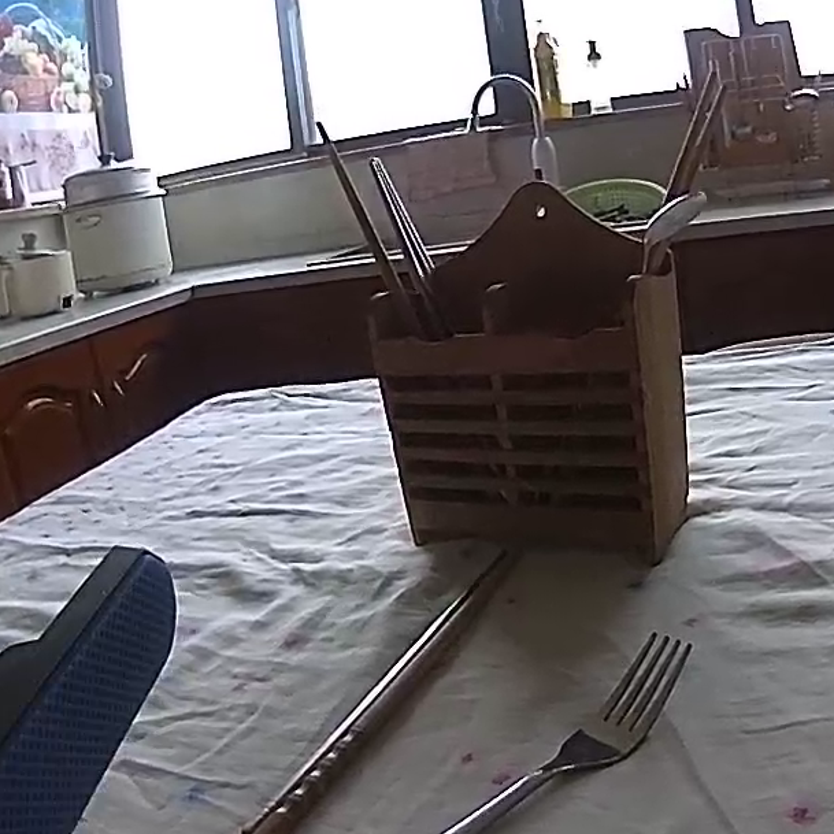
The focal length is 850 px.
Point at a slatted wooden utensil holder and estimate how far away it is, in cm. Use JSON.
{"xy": [536, 422], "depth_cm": 40.8}
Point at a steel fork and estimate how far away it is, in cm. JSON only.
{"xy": [611, 737], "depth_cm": 26.3}
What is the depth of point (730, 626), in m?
0.33
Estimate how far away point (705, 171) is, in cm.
188.2
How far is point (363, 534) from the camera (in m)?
0.47
